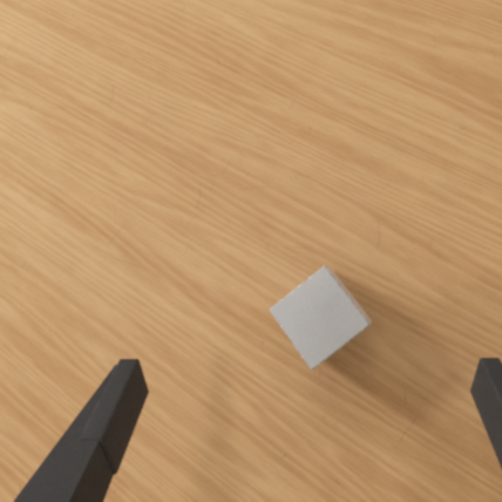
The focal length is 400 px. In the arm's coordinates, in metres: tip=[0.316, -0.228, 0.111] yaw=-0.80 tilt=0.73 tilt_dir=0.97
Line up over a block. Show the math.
Block: at (320, 317)
Where the gripper would land, going straight down: (326, 356)
Gap right in the image: about -0.002 m
Gap up in the image: about 0.015 m
Image right, in the arm's axes = (cos(yaw), sin(yaw)) = (cos(-0.80), sin(-0.80)) = (0.697, -0.717)
Image up, in the arm's axes = (-sin(yaw), cos(yaw)) = (0.717, 0.697)
Move = gap right * image right + gap up * image up = -0.002 * (0.697, -0.717) + 0.015 * (0.717, 0.697) = (0.009, 0.012) m
Target = tip + move = (0.316, -0.228) + (0.009, 0.012) = (0.325, -0.216) m
Distance to move = sqrt(0.009^2 + 0.012^2) = 0.015 m
Lined up to begin with (within 0.02 m)? 0.015 < 0.02, so yes
